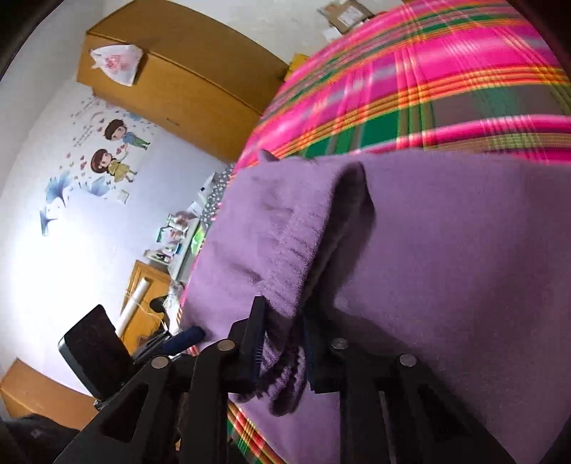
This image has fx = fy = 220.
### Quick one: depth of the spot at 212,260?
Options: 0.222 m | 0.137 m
0.222 m

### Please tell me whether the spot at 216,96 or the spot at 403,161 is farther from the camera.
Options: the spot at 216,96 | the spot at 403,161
the spot at 216,96

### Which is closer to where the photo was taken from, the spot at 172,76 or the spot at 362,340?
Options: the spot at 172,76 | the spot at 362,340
the spot at 362,340

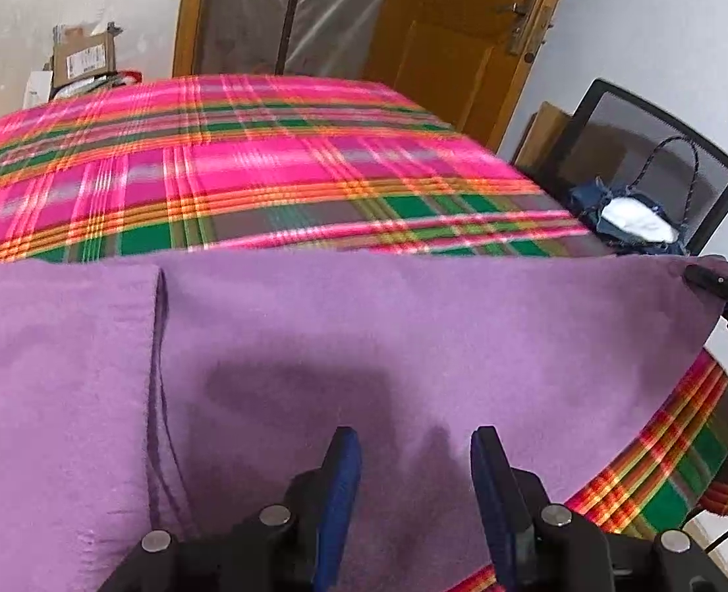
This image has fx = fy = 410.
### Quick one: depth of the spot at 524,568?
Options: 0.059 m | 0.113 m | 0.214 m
0.059 m

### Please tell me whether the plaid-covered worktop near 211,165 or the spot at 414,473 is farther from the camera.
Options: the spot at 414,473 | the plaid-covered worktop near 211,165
the plaid-covered worktop near 211,165

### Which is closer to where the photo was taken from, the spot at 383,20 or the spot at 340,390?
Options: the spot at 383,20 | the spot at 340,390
the spot at 340,390

